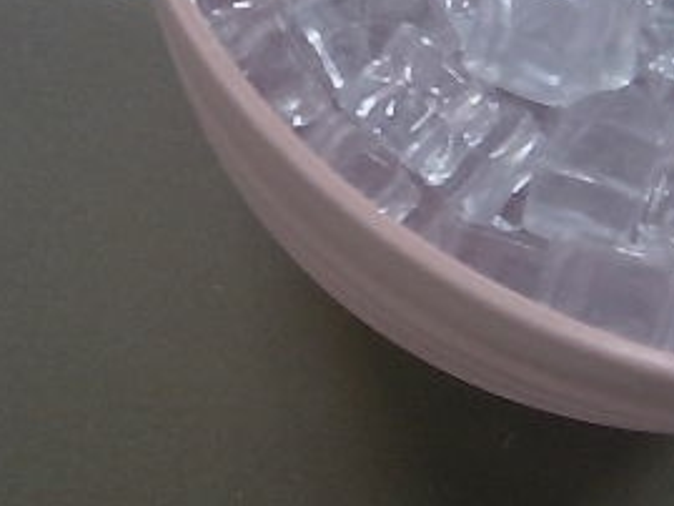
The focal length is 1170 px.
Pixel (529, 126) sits 21.6 cm from the camera.
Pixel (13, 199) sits 25.5 cm from the camera.
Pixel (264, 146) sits 16.6 cm from the camera.
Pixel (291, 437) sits 24.3 cm from the camera.
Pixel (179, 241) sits 25.8 cm from the camera.
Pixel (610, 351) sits 15.7 cm from the camera.
